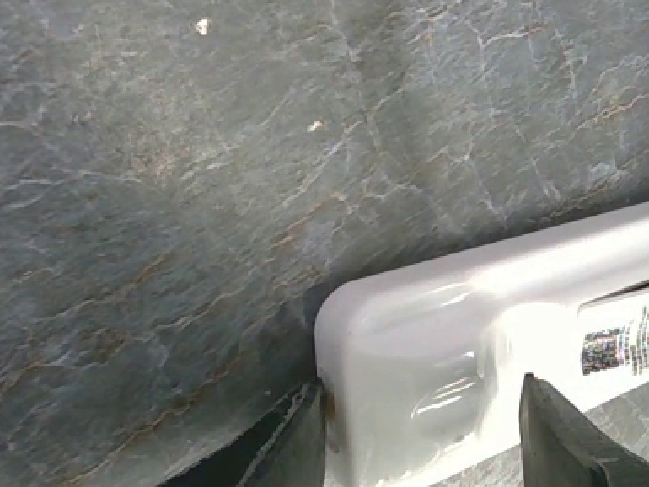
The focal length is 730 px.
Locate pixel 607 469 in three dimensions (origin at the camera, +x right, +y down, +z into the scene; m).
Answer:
(0.037, 0.030, 0.089)

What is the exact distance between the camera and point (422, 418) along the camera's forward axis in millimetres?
142

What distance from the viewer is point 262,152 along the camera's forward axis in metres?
0.13

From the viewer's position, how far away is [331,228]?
0.14 metres

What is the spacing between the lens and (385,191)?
14.9 centimetres

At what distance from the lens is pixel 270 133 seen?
0.13 metres

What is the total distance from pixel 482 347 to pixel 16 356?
8.4 centimetres

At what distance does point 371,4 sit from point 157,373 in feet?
0.25

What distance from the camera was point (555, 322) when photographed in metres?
0.15

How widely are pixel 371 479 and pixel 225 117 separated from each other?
7.4 cm

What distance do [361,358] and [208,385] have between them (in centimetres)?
2.9

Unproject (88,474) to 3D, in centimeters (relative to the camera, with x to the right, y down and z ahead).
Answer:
(-4.1, 4.1, 13.2)

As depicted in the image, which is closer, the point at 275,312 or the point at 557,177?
the point at 275,312

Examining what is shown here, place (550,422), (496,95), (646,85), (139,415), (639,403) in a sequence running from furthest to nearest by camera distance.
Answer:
(639,403) > (646,85) > (496,95) > (139,415) > (550,422)

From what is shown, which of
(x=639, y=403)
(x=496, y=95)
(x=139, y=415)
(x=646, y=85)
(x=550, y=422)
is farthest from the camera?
(x=639, y=403)

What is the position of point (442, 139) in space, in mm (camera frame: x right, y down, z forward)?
(25, -22, 153)

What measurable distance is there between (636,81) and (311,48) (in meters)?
0.09

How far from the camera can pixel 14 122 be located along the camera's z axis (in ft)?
0.38

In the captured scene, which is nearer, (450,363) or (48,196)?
(48,196)

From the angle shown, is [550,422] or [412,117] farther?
[412,117]

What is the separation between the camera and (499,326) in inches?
5.76

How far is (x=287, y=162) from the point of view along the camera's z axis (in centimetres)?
13.7

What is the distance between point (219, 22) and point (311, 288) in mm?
51
